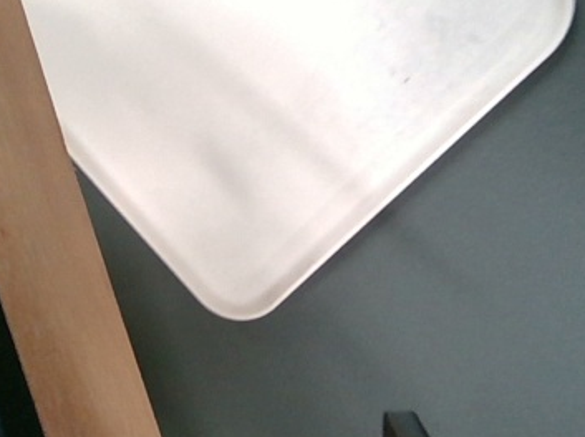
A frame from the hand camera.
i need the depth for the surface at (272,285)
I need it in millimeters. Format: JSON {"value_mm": 396}
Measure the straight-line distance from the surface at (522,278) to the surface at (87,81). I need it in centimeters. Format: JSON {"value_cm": 28.9}
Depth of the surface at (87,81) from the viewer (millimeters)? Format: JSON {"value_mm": 404}
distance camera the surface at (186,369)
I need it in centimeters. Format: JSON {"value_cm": 42.4}
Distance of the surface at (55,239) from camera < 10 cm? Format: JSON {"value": false}
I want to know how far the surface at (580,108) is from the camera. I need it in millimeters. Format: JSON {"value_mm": 340}
